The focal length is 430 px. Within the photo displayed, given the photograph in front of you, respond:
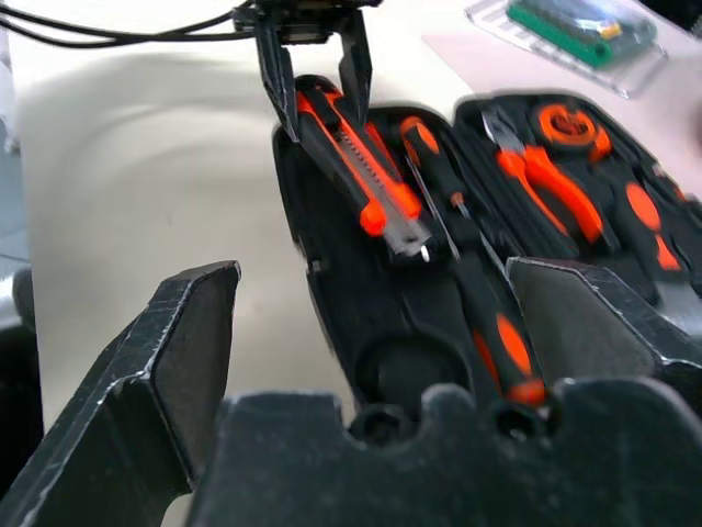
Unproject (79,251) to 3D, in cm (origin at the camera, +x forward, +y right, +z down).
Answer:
(27.3, -16.9, -0.7)

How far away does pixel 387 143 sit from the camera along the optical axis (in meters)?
0.333

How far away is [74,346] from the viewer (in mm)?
236

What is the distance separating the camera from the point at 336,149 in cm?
26.8

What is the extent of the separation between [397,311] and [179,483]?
0.191 m

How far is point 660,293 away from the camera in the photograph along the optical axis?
0.271 metres

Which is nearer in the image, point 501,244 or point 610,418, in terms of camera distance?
point 610,418

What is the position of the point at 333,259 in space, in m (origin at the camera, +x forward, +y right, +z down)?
(0.266, -0.007, -0.002)

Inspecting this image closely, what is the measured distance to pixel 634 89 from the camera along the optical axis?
1.541 feet

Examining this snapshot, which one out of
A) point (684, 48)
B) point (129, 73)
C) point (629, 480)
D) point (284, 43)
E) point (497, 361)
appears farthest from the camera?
point (684, 48)

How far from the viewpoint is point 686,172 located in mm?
393

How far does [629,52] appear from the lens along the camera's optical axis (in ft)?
1.706

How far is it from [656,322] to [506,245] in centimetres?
22.2

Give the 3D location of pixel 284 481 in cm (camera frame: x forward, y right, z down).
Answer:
(4.1, -0.6, 2.1)

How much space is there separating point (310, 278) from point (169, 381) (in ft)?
0.642

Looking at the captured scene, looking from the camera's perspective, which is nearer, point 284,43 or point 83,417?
point 83,417

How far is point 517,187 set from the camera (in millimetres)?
304

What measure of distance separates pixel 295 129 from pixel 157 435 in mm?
234

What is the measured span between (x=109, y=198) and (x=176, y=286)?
0.887 ft

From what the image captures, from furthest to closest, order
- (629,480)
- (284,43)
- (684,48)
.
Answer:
(684,48), (284,43), (629,480)

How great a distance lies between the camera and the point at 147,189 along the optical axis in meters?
0.310

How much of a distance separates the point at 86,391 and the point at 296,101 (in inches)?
9.59

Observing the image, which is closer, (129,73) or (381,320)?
(381,320)
